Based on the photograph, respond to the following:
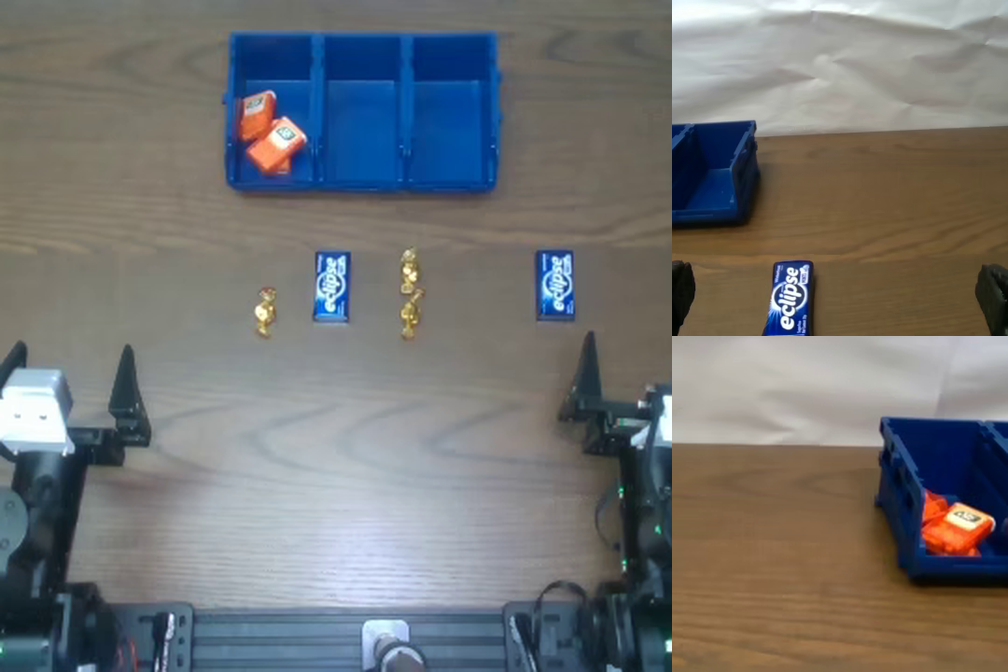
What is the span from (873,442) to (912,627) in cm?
32.2

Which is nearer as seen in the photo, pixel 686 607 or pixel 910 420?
pixel 686 607

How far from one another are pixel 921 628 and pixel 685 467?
32.2 centimetres

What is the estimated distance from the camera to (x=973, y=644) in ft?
1.166

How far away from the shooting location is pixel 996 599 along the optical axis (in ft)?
1.320

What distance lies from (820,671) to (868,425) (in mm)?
373

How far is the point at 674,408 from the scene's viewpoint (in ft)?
1.907

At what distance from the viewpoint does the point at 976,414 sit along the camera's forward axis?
63.9cm

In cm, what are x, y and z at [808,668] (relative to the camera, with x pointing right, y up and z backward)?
(-2.1, -10.5, -31.9)

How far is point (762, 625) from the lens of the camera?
13.68 inches

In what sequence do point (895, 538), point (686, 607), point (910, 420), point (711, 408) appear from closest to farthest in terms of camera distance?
point (686, 607), point (895, 538), point (910, 420), point (711, 408)

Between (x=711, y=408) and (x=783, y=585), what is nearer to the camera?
(x=783, y=585)

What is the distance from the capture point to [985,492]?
1.552 feet

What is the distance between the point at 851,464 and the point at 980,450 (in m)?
0.156

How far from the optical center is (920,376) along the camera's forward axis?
0.604m

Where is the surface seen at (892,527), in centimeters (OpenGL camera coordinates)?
(4.7, -2.3, -47.8)

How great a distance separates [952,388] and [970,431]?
0.132m

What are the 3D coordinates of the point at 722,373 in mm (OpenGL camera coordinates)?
(-135, 148, -569)

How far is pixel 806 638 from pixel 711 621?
0.068 meters

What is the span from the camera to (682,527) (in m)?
0.443

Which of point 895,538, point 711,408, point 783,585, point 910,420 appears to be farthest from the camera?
point 711,408

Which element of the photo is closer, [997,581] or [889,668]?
[889,668]

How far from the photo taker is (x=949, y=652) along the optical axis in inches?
13.65
